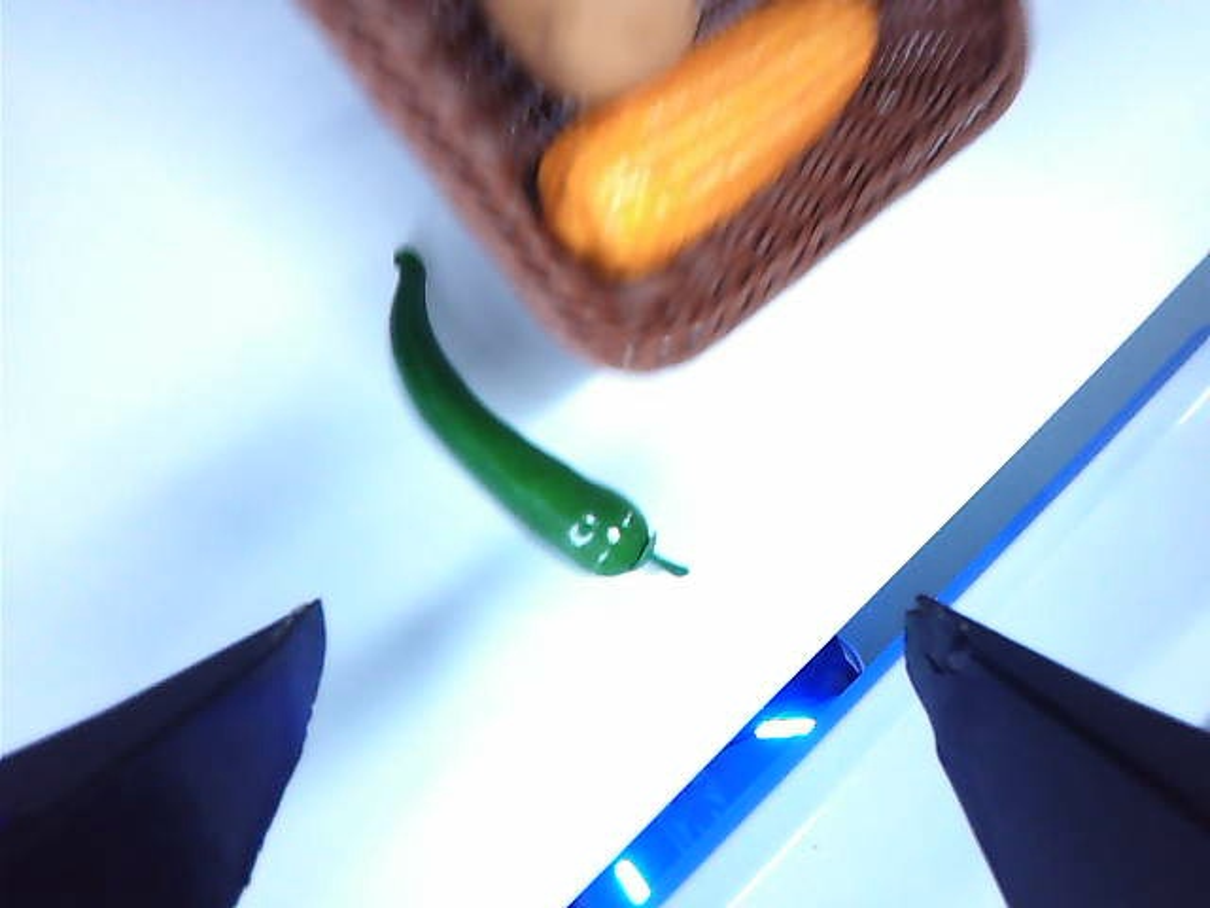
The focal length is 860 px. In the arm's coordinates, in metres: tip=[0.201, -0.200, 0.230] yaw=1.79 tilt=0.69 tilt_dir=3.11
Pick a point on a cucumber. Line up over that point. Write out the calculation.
Cucumber: at (501, 445)
Where the gripper would land: (514, 687)
Gap right in the image ≈ -0.010 m
Gap up in the image ≈ 0.082 m
Image right, in the arm's axes = (cos(yaw), sin(yaw)) = (cos(1.79), sin(1.79)) = (-0.217, 0.976)
Image up, in the arm's axes = (-sin(yaw), cos(yaw)) = (-0.976, -0.217)
Move = gap right * image right + gap up * image up = -0.010 * (-0.217, 0.976) + 0.082 * (-0.976, -0.217) = (-0.078, -0.028) m
New position = tip + move = (0.201, -0.200) + (-0.078, -0.028) = (0.123, -0.228) m
Distance to move = sqrt((-0.078)^2 + (-0.028)^2) = 0.083 m
Already lined up (within 0.02 m)? 0.083 >= 0.02, so no
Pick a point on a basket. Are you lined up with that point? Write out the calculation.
Basket: at (757, 284)
Where the gripper would land: (514, 687)
Gap right in the image ≈ 0.062 m
Gap up in the image ≈ 0.115 m
Image right, in the arm's axes = (cos(yaw), sin(yaw)) = (cos(1.79), sin(1.79)) = (-0.217, 0.976)
Image up, in the arm's axes = (-sin(yaw), cos(yaw)) = (-0.976, -0.217)
Move = gap right * image right + gap up * image up = 0.062 * (-0.217, 0.976) + 0.115 * (-0.976, -0.217) = (-0.126, 0.036) m
New position = tip + move = (0.201, -0.200) + (-0.126, 0.036) = (0.075, -0.164) m
Distance to move = sqrt((-0.126)^2 + 0.036^2) = 0.131 m
Lined up (within 0.02 m)? 0.131 >= 0.02, so no
